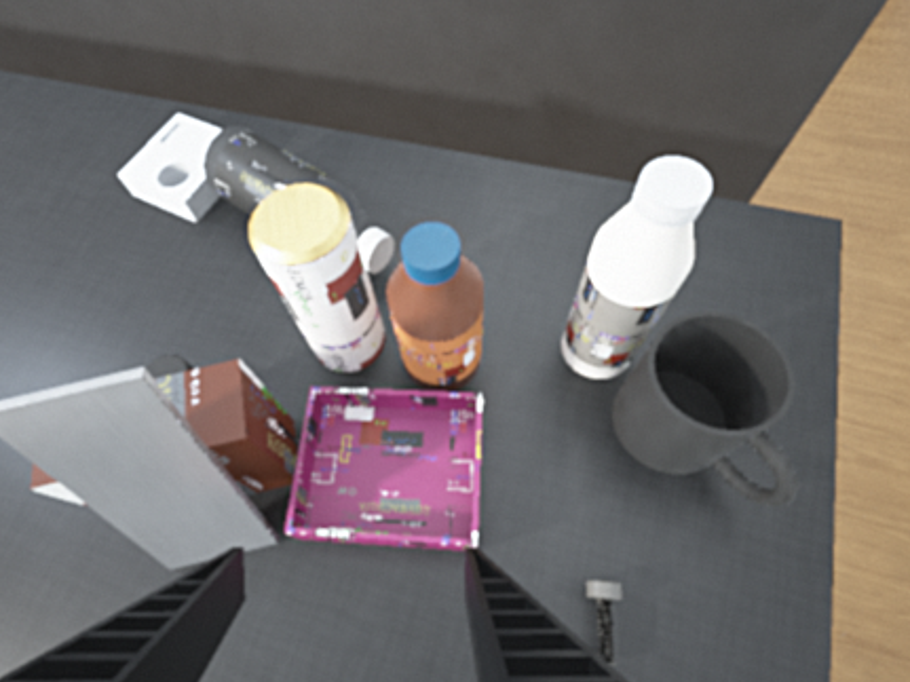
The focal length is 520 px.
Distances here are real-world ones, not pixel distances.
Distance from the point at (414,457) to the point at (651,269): 182 mm
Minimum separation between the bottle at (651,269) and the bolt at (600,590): 135 mm
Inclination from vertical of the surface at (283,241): 88 degrees
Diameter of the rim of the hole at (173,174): 30 mm
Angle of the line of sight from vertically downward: 29 degrees
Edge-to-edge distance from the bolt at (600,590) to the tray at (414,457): 66 mm
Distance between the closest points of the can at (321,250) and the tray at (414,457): 23 mm
